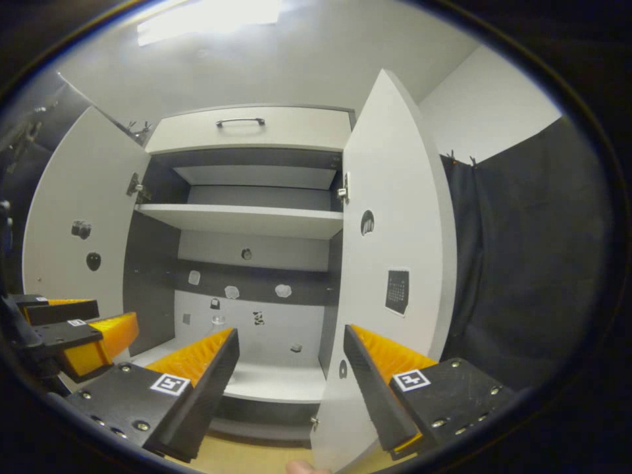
deeper of the spot at pixel x=311, y=192 and the spot at pixel x=368, y=258: the spot at pixel x=311, y=192
camera-nearest of the spot at pixel x=264, y=216 and the spot at pixel x=240, y=309: the spot at pixel x=264, y=216
which farther the spot at pixel x=425, y=128 vs the spot at pixel x=378, y=255: the spot at pixel x=378, y=255
viewer distance to the spot at pixel x=405, y=205: 0.171 meters
Euclidean the spot at pixel x=368, y=258–the spot at pixel x=405, y=205: 0.103 meters
